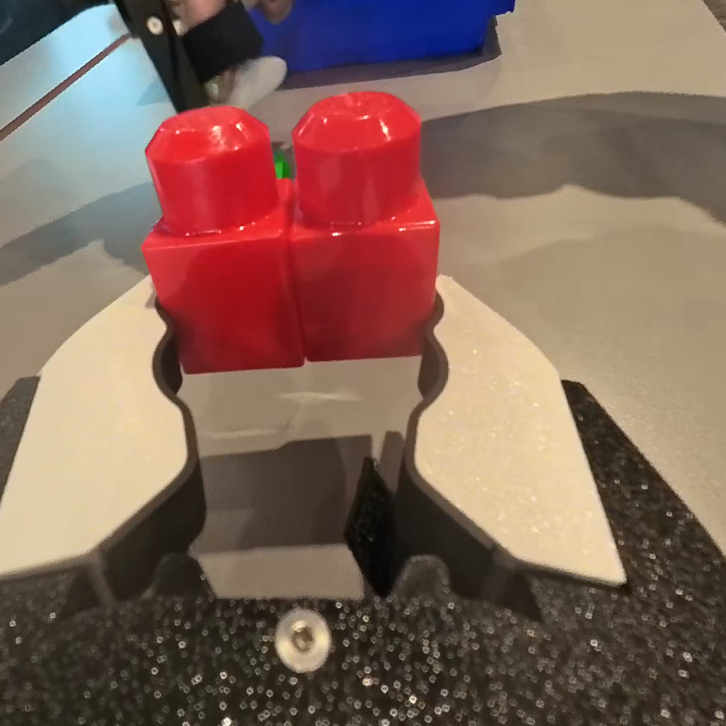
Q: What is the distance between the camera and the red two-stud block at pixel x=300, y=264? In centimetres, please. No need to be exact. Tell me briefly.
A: Maybe 10 centimetres.
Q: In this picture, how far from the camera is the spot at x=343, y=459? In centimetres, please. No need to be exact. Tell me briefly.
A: Looks like 18 centimetres.
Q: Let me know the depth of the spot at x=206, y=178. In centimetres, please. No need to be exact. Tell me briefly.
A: I'd say 9 centimetres.
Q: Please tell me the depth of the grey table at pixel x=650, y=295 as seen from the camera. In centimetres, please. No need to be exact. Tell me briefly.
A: About 22 centimetres.
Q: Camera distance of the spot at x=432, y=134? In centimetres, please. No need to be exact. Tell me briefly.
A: The depth is 31 centimetres.
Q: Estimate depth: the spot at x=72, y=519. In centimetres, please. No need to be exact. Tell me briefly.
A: Its depth is about 6 centimetres.
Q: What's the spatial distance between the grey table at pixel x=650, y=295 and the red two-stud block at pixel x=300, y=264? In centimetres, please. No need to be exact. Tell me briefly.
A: Best guess: 18 centimetres.
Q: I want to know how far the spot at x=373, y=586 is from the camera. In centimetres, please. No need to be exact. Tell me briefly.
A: Around 16 centimetres.
